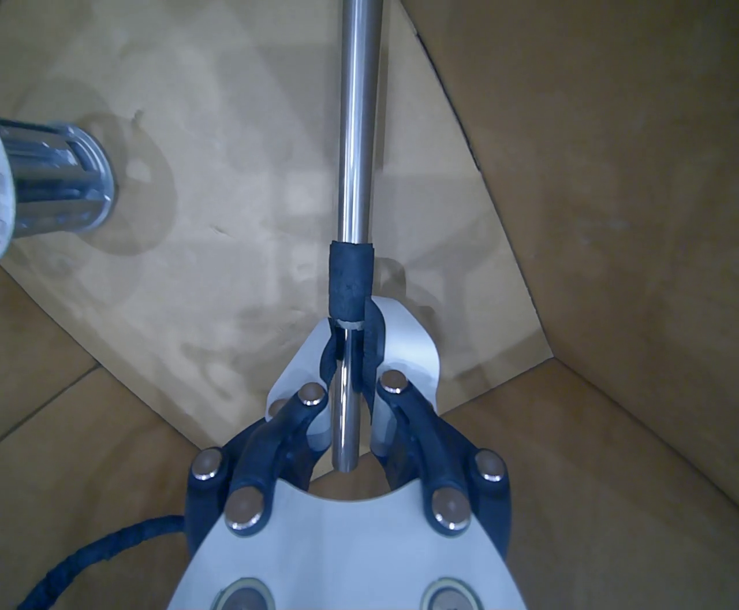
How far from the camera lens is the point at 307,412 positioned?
7.9 cm

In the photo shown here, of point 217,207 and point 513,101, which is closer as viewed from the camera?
point 513,101

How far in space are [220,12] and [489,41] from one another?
9.8 cm

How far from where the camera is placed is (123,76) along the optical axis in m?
0.10

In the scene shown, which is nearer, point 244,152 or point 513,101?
point 513,101

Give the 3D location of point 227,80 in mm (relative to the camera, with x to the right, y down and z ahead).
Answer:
(-53, -87, 102)

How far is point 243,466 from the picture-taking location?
0.204 ft

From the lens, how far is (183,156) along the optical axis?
0.11 meters

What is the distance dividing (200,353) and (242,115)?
0.378 ft

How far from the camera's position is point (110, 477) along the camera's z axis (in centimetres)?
13.1

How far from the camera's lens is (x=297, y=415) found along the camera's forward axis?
0.08 meters

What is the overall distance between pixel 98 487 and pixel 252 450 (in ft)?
0.42

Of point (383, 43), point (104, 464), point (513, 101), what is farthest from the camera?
point (104, 464)

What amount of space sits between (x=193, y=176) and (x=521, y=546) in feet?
0.64

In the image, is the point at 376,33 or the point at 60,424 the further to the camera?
the point at 60,424

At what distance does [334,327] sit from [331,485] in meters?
0.13

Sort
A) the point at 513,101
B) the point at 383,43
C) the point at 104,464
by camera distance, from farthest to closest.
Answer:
the point at 104,464 > the point at 383,43 > the point at 513,101

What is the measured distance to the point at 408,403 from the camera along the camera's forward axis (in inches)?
3.12

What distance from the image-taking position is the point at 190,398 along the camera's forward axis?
0.16m

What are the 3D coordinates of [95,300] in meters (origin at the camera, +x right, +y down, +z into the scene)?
(-0.131, -0.002, 0.131)

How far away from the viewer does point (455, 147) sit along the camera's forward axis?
11.8 centimetres

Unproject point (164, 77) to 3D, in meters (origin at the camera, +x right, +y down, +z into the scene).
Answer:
(-0.077, -0.089, 0.100)

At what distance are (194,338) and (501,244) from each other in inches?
6.38
